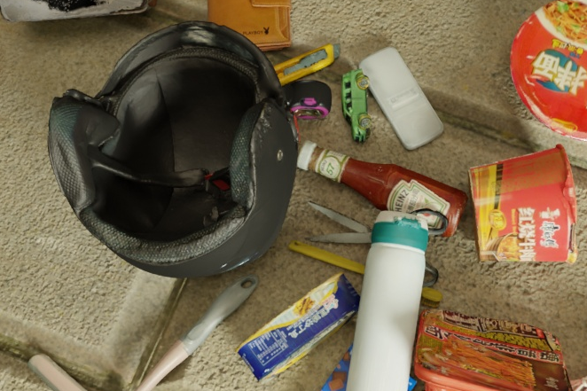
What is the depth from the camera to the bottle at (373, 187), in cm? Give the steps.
Edges: (299, 152), (461, 216)
Physical size across the line of sight: about 20.6 cm
Size in pixels = sqrt((461 - 299)^2 + (216 - 152)^2) = 174 px
Focal length: about 810 px
Distance = focal length * physical size / size in pixels = 810 * 20.6 / 174 = 95.9 cm
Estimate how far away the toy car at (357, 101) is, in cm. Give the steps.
Edges: (354, 69), (359, 143)
Physical size across the line of sight: about 9.1 cm
Size in pixels = sqrt((359 - 354)^2 + (143 - 69)^2) = 74 px
Distance = focal length * physical size / size in pixels = 810 * 9.1 / 74 = 99.6 cm
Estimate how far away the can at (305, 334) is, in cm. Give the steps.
Edges: (248, 366), (354, 287)
Physical size across the line of sight: about 14.6 cm
Size in pixels = sqrt((354 - 248)^2 + (366 - 287)^2) = 132 px
Distance = focal length * physical size / size in pixels = 810 * 14.6 / 132 = 89.6 cm
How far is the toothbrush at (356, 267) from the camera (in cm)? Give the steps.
Edges: (288, 245), (442, 301)
Physical size across the line of sight: about 19.2 cm
Size in pixels = sqrt((442 - 288)^2 + (301 - 245)^2) = 164 px
Distance = focal length * physical size / size in pixels = 810 * 19.2 / 164 = 94.8 cm
